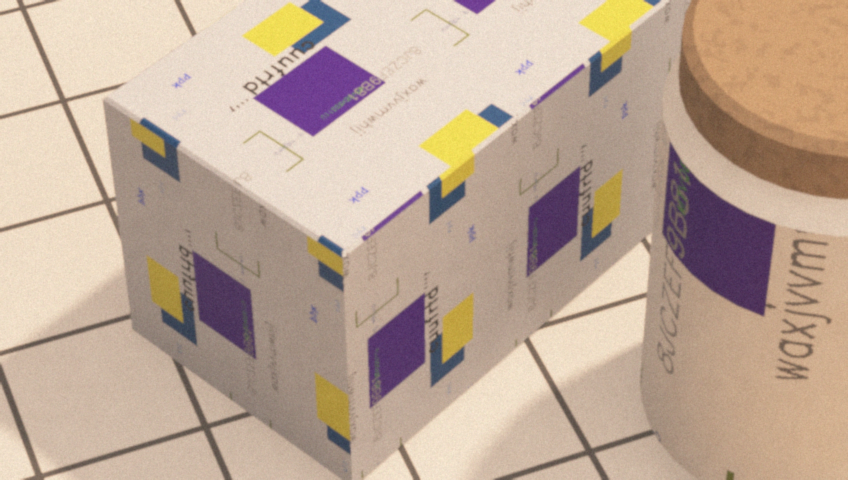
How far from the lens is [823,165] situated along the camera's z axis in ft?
1.580

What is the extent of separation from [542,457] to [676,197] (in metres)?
0.083

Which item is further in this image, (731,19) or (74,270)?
(74,270)

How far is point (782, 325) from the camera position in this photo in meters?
0.511

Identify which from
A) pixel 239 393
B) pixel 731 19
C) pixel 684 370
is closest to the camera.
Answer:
pixel 731 19

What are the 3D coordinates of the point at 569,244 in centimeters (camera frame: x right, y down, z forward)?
(3.3, 0.1, 58.5)

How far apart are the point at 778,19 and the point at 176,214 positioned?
0.134 metres

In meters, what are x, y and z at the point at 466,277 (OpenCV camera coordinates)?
(0.009, 0.008, 0.555)

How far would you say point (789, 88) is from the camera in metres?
0.489

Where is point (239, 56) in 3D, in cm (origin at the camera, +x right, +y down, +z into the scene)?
(-3.9, -3.9, 55.1)

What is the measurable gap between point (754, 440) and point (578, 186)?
7.3 centimetres

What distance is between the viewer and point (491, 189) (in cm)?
54.4

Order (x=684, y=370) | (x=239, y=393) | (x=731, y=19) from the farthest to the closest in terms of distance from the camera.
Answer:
(x=239, y=393) → (x=684, y=370) → (x=731, y=19)

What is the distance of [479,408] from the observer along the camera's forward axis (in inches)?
22.79

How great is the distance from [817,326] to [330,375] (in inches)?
4.02

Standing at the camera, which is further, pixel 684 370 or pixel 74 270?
pixel 74 270

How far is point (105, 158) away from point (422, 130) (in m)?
0.126

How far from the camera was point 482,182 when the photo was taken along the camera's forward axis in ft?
1.771

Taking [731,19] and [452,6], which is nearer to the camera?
[731,19]

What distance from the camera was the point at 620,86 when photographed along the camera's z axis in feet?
1.857

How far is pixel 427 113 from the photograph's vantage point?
539 mm

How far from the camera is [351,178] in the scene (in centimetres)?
52.6

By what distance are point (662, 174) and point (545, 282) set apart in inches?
2.85
